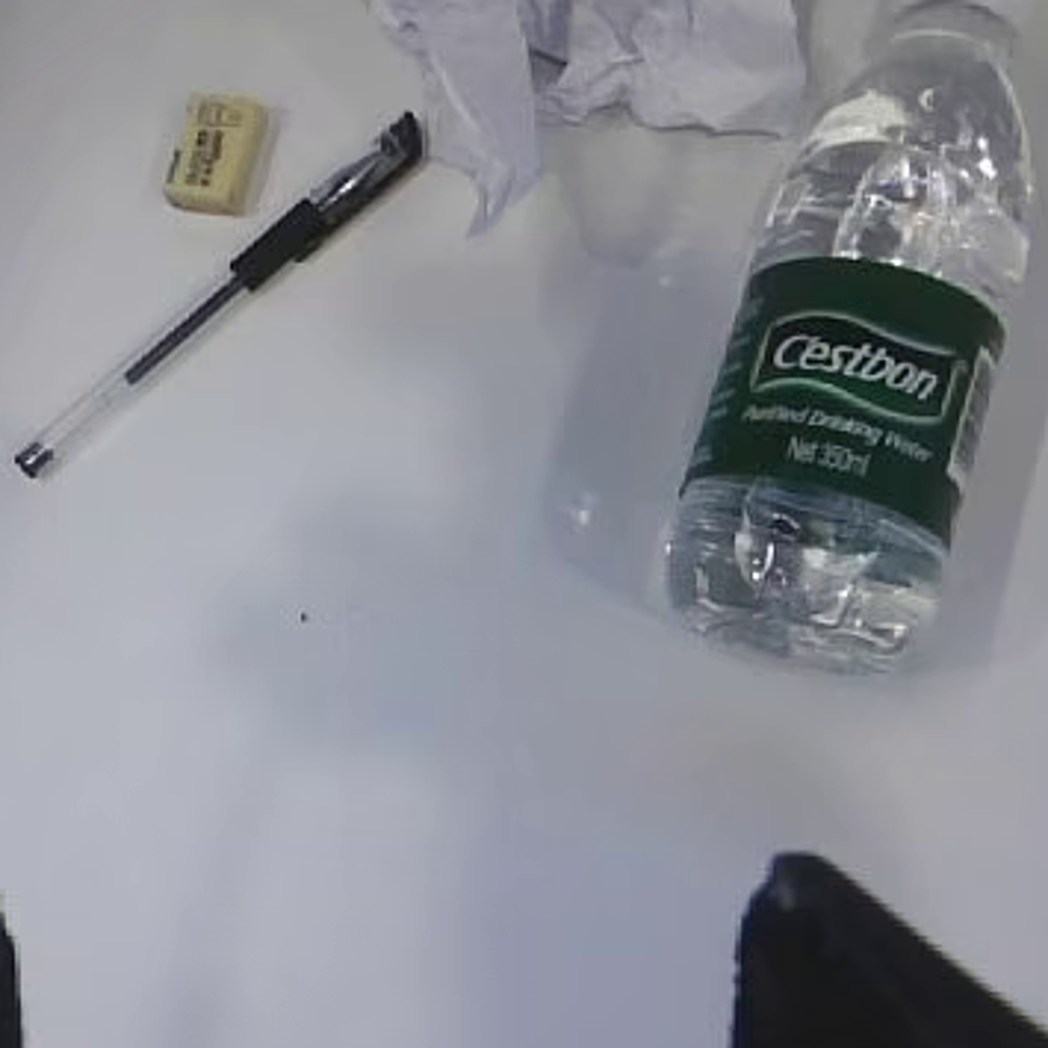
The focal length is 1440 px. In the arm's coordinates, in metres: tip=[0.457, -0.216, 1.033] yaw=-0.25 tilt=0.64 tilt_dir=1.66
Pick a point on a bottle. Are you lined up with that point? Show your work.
Bottle: pixel (831, 462)
Where the gripper would land if lowered straight down: (586, 868)
Error right in the picture: about 0.059 m
Error up in the picture: about 0.086 m
Picture right, in the arm's axes = (cos(yaw), sin(yaw)) = (cos(-0.25), sin(-0.25)) = (0.969, -0.247)
Picture up, in the arm's axes = (-sin(yaw), cos(yaw)) = (0.247, 0.969)
Move = error right * picture right + error up * picture up = 0.059 * (0.969, -0.247) + 0.086 * (0.247, 0.969) = (0.078, 0.069) m
New position = tip + move = (0.457, -0.216) + (0.078, 0.069) = (0.535, -0.147) m
Distance to move = sqrt(0.078^2 + 0.069^2) = 0.104 m
Lined up (within 0.02 m)? 0.104 >= 0.02, so no
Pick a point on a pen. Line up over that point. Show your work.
Pen: pixel (397, 152)
Where the gripper would land if lowered straight down: (586, 868)
Error right in the picture: about -0.047 m
Error up in the picture: about 0.201 m
Picture right, in the arm's axes = (cos(yaw), sin(yaw)) = (cos(-0.25), sin(-0.25)) = (0.969, -0.247)
Picture up, in the arm's axes = (-sin(yaw), cos(yaw)) = (0.247, 0.969)
Move = error right * picture right + error up * picture up = -0.047 * (0.969, -0.247) + 0.201 * (0.247, 0.969) = (0.004, 0.206) m
New position = tip + move = (0.457, -0.216) + (0.004, 0.206) = (0.461, -0.010) m
Distance to move = sqrt(0.004^2 + 0.206^2) = 0.206 m
Lined up before moving (within 0.02 m)? 0.206 >= 0.02, so no
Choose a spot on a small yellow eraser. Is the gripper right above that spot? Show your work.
Small yellow eraser: pixel (214, 163)
Where the gripper would land if lowered straight down: (586, 868)
Error right in the picture: about -0.100 m
Error up in the picture: about 0.202 m
Picture right, in the arm's axes = (cos(yaw), sin(yaw)) = (cos(-0.25), sin(-0.25)) = (0.969, -0.247)
Picture up, in the arm's axes = (-sin(yaw), cos(yaw)) = (0.247, 0.969)
Move = error right * picture right + error up * picture up = -0.100 * (0.969, -0.247) + 0.202 * (0.247, 0.969) = (-0.047, 0.220) m
New position = tip + move = (0.457, -0.216) + (-0.047, 0.220) = (0.410, 0.004) m
Distance to move = sqrt((-0.047)^2 + 0.220^2) = 0.225 m
Lined up (within 0.02 m)? 0.225 >= 0.02, so no
